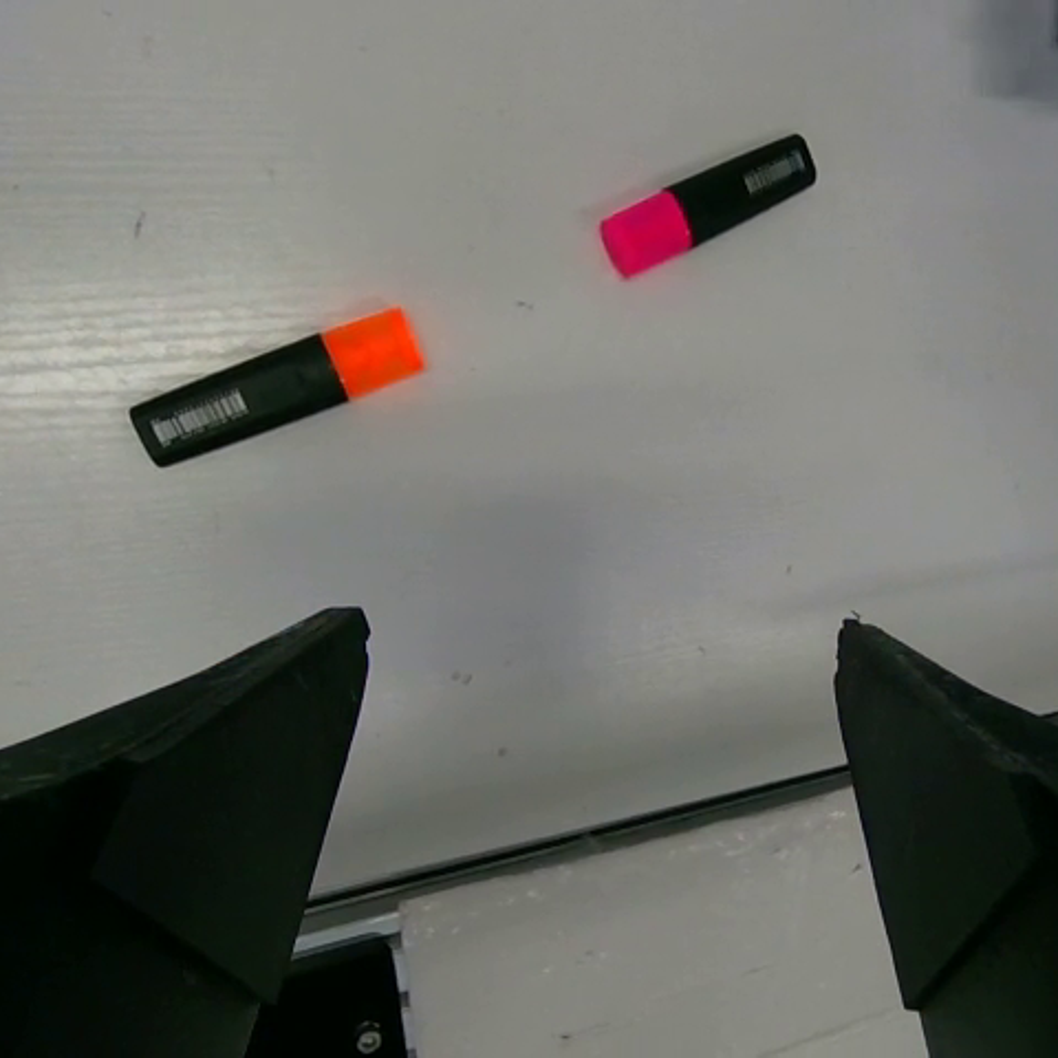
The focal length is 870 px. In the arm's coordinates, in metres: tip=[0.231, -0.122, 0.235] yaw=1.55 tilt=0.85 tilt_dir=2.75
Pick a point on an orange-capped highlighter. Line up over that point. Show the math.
Orange-capped highlighter: at (318, 373)
Going straight down, the gripper lands at: (413, 520)
Gap right in the picture: about -0.035 m
Gap up in the picture: about 0.057 m
Picture right, in the arm's axes = (cos(yaw), sin(yaw)) = (cos(1.55), sin(1.55)) = (0.021, 1.000)
Picture up, in the arm's axes = (-sin(yaw), cos(yaw)) = (-1.000, 0.021)
Move = gap right * picture right + gap up * picture up = -0.035 * (0.021, 1.000) + 0.057 * (-1.000, 0.021) = (-0.058, -0.034) m
New position = tip + move = (0.231, -0.122) + (-0.058, -0.034) = (0.173, -0.156) m
Length of the move = sqrt((-0.058)^2 + (-0.034)^2) = 0.067 m
Lined up already (within 0.02 m)? 0.067 >= 0.02, so no
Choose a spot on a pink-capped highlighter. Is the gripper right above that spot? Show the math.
Pink-capped highlighter: at (730, 192)
Going straight down, the gripper lands at: (413, 520)
Gap right in the picture: about 0.134 m
Gap up in the picture: about 0.139 m
Picture right, in the arm's axes = (cos(yaw), sin(yaw)) = (cos(1.55), sin(1.55)) = (0.021, 1.000)
Picture up, in the arm's axes = (-sin(yaw), cos(yaw)) = (-1.000, 0.021)
Move = gap right * picture right + gap up * picture up = 0.134 * (0.021, 1.000) + 0.139 * (-1.000, 0.021) = (-0.136, 0.137) m
New position = tip + move = (0.231, -0.122) + (-0.136, 0.137) = (0.095, 0.015) m
Length of the move = sqrt((-0.136)^2 + 0.137^2) = 0.193 m
Lined up (within 0.02 m)? 0.193 >= 0.02, so no
